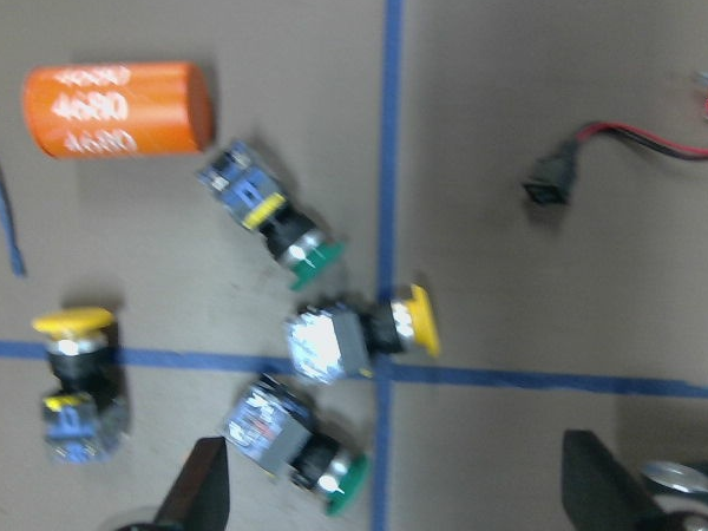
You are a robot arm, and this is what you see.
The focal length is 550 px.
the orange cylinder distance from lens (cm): 27
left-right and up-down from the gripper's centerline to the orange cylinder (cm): left 13 and up 11
